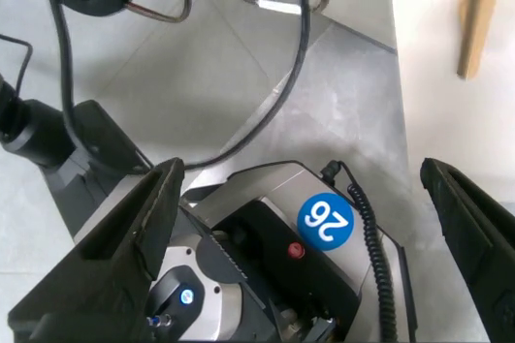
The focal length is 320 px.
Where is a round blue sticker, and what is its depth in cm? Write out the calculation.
Position in the image: (326, 213)
Opposite edges: (306, 201), (345, 240)
Apparent size = √((345 − 306)² + (240 − 201)²) = 55 px
Real size ≈ 9.4 cm
Depth = focal length × real size / apparent size = 320 × 9.4 / 55 = 54.7 cm
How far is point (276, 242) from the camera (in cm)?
55.9
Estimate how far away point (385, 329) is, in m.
0.438
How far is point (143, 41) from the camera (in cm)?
64.0
